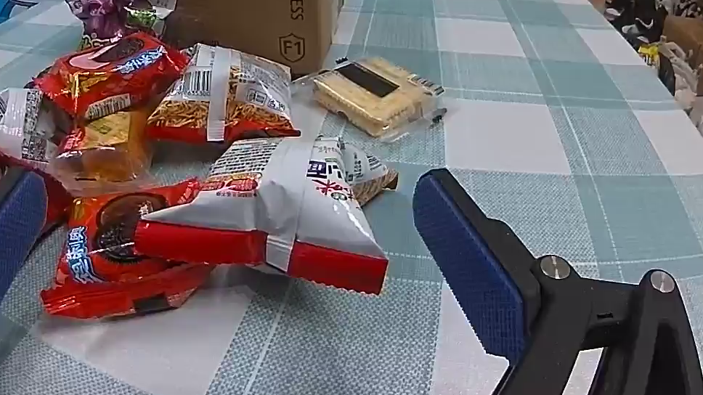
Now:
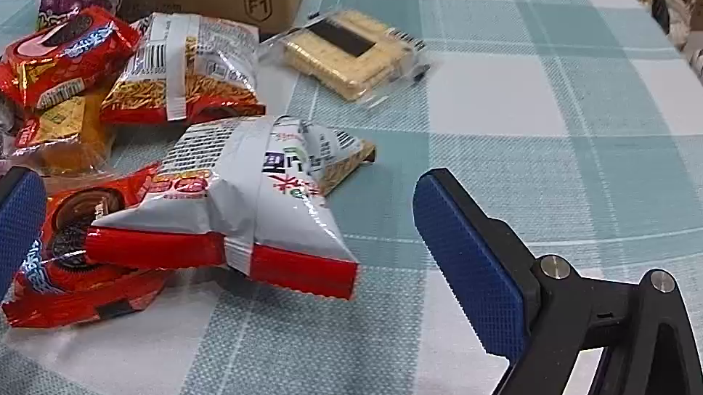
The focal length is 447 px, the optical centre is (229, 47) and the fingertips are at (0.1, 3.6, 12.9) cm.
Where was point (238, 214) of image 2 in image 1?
[283, 212]
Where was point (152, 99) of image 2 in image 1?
[195, 119]
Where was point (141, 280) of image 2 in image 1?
[183, 276]
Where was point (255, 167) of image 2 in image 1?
[300, 172]
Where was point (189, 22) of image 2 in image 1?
[231, 54]
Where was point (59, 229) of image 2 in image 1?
[104, 225]
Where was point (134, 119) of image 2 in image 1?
[176, 136]
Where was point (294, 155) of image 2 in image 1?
[334, 164]
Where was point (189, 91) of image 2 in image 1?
[229, 115]
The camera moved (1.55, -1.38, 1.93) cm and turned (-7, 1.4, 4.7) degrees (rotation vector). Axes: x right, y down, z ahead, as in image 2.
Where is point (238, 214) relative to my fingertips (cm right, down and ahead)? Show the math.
Same point in image 1: (283, 212)
Lens distortion: small
Corrected for the turn = (283, 212) rotated by (7, -1.4, -4.7) degrees = (281, 148)
Shift in y = 148 − 214 = -66 px
Pixels from centre = 148 − 47 = 101 px
Depth = (focal length × move down − pixels from centre × move ahead) / shift = (447 × (-1.38) − 101 × 1.93) / (-66) = (-616.86 − 194.93) / (-66) = -811.79 / (-66) = 12.3 cm
Right of the camera ≈ 0.2 cm
Down from the camera ≈ 4.8 cm
Offset = (right, down, depth) − fingertips = (0.2, 4.8, 12.3) − (0.1, 3.6, 12.9) = (0.1, 1.2, -0.6) cm
Would the fingertips close on that exact spot? yes
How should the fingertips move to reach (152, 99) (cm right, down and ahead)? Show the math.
Same point in image 1: (195, 119)
Lens distortion: small
Corrected for the turn = (195, 119) rotated by (7, -1.4, -4.7) degrees = (188, 67)
Shift in x = 188 − 152 = 36 px
Pixels from centre = 188 − 229 = -41 px
Depth = (focal length × move right − pixels from centre × move ahead) / shift = (447 × 1.55 − (-41) × 1.93) / 36 = (692.85 − (-79.13)) / 36 = 771.98 / 36 = 21.4 cm
Right of the camera = (x − centre x) × depth / focal length = (152 − 229) × 21.4 / 447 = -3.7 cm
Down from the camera = (y − centre y) × depth / focal length = (99 − 47) × 21.4 / 447 = 2.5 cm
Offset = (right, down, depth) − fingertips = (-3.7, 2.5, 21.4) − (0.1, 3.6, 12.9) = (-3.8, -1.1, 8.5) cm
Would the fingertips close on that exact spot? no
